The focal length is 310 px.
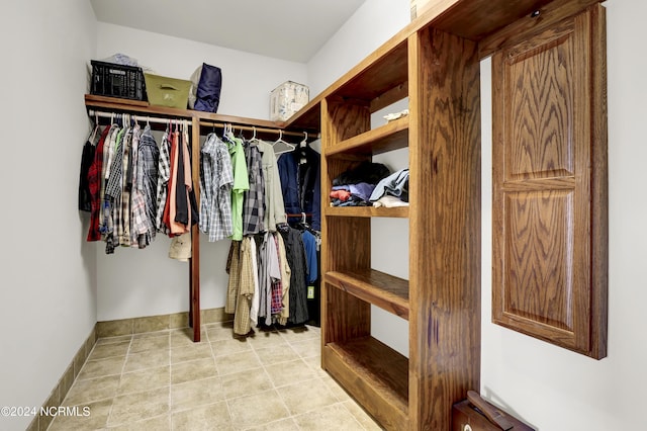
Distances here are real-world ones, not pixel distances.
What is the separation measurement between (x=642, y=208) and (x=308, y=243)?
2.21m

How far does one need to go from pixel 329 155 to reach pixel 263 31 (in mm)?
1525

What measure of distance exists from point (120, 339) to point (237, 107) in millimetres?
2317

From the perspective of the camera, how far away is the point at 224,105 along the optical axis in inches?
119

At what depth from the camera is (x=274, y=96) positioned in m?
2.98

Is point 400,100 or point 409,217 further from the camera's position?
point 400,100

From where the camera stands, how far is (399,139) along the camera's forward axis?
1730mm

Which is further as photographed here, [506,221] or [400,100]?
[400,100]

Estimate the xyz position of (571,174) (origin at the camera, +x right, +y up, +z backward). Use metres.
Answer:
(0.84, 0.14, -1.05)

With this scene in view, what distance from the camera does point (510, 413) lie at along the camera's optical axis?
1.32 metres

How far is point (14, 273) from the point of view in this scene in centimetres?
123

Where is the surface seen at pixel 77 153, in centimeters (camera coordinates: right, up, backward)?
(-162, 41, -204)

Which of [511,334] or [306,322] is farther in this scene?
[306,322]

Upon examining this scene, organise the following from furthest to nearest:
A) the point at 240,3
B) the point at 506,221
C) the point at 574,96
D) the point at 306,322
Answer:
the point at 306,322
the point at 240,3
the point at 506,221
the point at 574,96

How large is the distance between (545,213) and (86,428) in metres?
2.26

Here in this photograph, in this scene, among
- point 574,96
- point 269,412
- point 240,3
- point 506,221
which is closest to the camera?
point 574,96

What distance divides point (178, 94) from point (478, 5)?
7.21 feet

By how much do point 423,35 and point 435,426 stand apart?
5.44 ft

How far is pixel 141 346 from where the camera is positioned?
246 cm

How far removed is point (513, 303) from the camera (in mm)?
1236

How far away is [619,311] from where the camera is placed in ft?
3.22

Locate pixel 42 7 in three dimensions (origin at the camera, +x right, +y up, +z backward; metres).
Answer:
(-1.38, 1.02, -1.52)

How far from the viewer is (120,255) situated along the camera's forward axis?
2.70 metres
